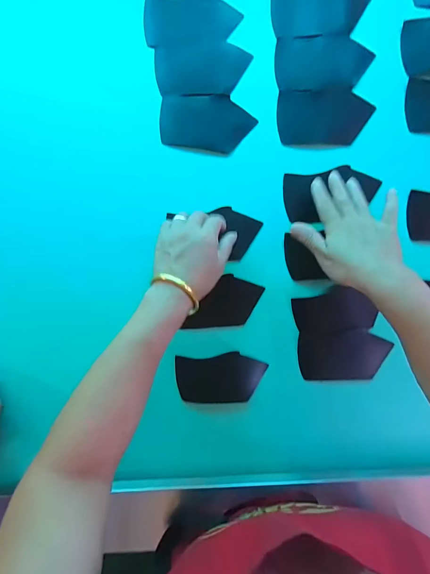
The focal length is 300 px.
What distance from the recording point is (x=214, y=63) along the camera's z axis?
42.9cm

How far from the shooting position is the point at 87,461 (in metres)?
0.279

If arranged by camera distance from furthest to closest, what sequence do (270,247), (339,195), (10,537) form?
(270,247), (339,195), (10,537)

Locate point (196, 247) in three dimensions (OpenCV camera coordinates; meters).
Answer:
(-0.021, -0.045, 0.341)

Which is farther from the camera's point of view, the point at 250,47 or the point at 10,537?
the point at 250,47

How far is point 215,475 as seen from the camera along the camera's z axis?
431 mm

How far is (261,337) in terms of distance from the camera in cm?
44.2

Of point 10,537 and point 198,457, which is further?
point 198,457

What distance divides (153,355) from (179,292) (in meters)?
0.074

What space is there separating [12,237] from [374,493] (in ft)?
2.442

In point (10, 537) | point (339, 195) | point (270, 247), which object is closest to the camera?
point (10, 537)

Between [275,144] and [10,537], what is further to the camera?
[275,144]

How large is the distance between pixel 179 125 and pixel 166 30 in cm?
13.2

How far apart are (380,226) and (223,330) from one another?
0.243 m

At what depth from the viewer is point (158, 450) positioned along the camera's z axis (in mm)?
413

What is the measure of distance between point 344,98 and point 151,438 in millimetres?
543

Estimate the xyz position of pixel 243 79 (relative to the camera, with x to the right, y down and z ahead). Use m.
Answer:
(0.040, -0.294, 0.427)

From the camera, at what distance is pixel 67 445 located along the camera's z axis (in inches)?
10.45

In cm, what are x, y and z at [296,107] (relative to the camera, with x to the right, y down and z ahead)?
(11.6, -25.6, 43.1)

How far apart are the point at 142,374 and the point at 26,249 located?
13.11 inches

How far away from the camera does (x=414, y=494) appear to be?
471 mm

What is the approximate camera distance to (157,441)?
41.5cm

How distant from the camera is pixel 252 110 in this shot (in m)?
0.429
